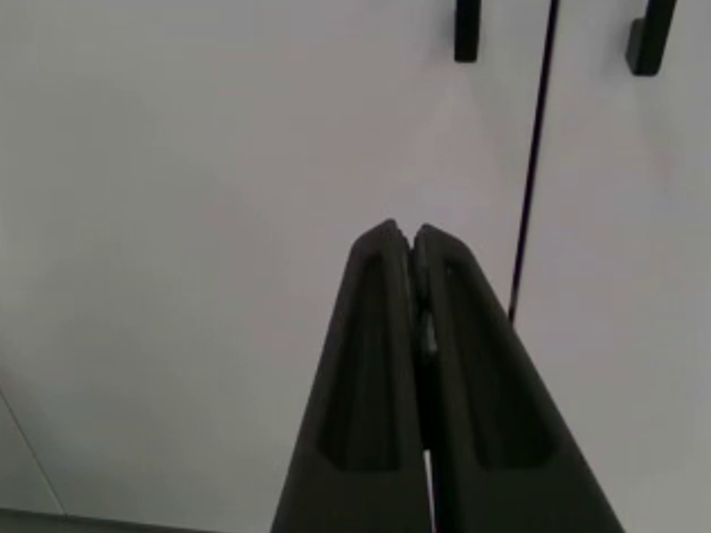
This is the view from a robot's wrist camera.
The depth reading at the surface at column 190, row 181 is 42.7 cm.
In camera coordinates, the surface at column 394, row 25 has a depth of 35.3 cm.
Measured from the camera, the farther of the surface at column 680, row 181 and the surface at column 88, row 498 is the surface at column 88, row 498.
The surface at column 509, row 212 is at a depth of 41.5 cm.
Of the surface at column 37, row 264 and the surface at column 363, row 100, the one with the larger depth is the surface at column 37, row 264.
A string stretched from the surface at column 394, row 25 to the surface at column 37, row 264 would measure 29.0 cm.
